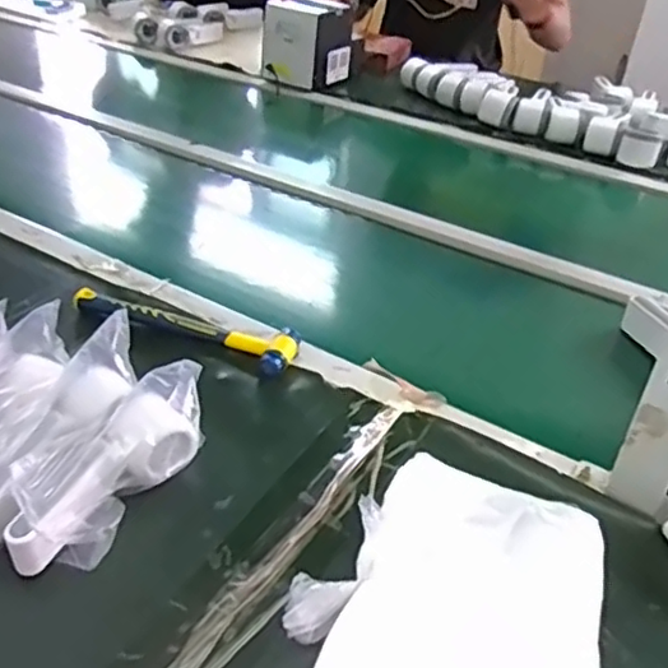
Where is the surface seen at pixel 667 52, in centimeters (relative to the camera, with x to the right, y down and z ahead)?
(105.5, -89.3, 240.5)

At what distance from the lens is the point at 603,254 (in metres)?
1.358

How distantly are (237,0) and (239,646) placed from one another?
1.688 meters

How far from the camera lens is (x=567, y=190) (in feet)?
4.294

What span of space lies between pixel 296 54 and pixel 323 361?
82.2 centimetres

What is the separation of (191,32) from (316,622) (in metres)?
1.421

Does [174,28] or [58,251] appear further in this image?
[174,28]

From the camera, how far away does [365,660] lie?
0.443 metres

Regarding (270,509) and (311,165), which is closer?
(270,509)

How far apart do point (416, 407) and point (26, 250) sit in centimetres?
51.3

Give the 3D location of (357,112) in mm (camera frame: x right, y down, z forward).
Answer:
(46, -435, 1457)

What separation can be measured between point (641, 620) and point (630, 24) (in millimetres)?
2335

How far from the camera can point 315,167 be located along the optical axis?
1534mm

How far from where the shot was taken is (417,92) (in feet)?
4.738

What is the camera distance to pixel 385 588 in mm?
480

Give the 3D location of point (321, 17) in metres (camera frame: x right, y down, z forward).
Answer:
(-0.022, -0.567, 1.318)

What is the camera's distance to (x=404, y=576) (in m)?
0.486

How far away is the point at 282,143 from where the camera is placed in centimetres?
147.8

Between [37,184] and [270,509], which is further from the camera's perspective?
[37,184]

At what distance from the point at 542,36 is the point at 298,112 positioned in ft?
1.759

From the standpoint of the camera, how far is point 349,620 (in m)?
0.463

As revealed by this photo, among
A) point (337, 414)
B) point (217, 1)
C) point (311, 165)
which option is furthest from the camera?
point (217, 1)

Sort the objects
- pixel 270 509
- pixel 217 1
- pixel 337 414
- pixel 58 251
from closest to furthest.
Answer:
1. pixel 270 509
2. pixel 337 414
3. pixel 58 251
4. pixel 217 1
